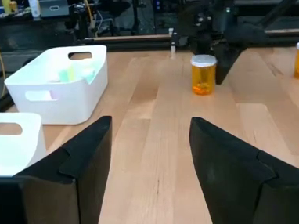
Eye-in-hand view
How far to the side of the end effector does the white cap @ (203, 61) lie? Use cm. Return JSON. Count right as positive.
=> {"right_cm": 12.6}
how far in front of the tool tip is the white cap @ (203, 61), along the approach
Use cm. Return JSON.
=> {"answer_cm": 36.1}
